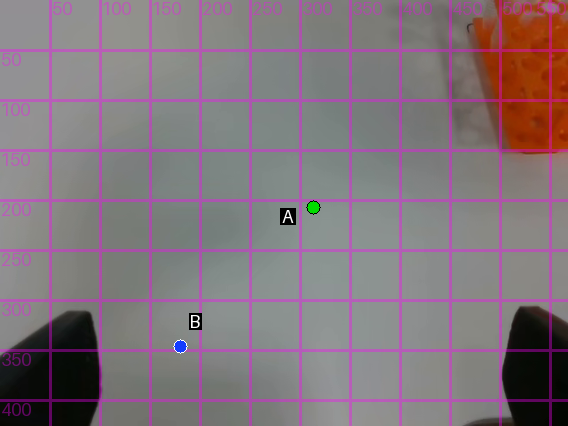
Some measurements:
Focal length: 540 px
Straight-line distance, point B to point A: 153 mm.
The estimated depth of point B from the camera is 383 mm.
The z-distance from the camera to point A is 446 mm.
